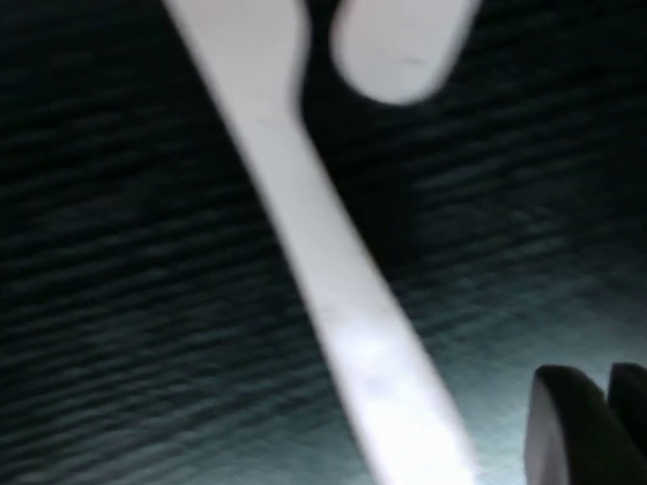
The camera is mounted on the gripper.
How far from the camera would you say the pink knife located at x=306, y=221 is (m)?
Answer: 0.165 m
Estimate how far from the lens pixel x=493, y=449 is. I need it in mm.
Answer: 182 mm
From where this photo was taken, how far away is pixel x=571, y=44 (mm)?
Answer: 174 mm
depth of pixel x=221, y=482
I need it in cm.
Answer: 16.9 cm
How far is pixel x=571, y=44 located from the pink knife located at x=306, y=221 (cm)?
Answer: 7.9 cm
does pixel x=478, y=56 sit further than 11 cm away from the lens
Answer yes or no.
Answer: yes
